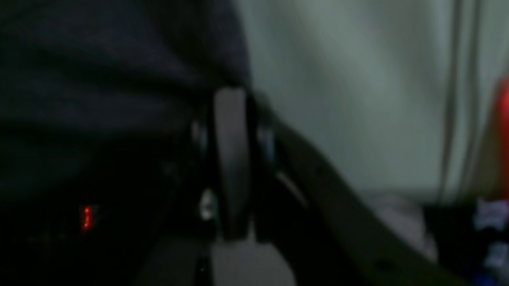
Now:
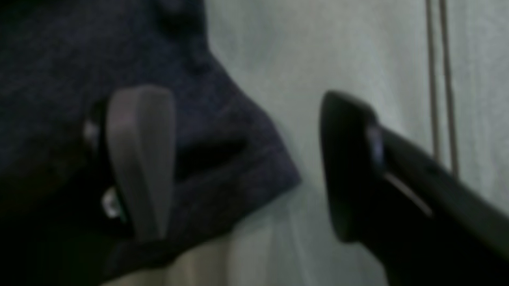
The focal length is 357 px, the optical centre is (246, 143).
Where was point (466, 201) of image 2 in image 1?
on the gripper
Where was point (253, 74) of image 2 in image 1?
out of view
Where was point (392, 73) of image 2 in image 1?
out of view
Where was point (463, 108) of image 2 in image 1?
out of view
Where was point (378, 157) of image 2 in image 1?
on the gripper
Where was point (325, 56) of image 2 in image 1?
out of view
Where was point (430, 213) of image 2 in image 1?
on the gripper
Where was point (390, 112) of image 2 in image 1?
out of view
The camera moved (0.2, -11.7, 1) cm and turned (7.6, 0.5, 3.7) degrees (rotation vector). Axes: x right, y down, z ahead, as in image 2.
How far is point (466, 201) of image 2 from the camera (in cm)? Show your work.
In image 1: it moves with the camera, so can't triangulate
Depth by eye ≈ 6.6 cm
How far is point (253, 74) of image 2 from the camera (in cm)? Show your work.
In image 1: out of view, so can't triangulate
Depth by eye ≈ 17.0 cm
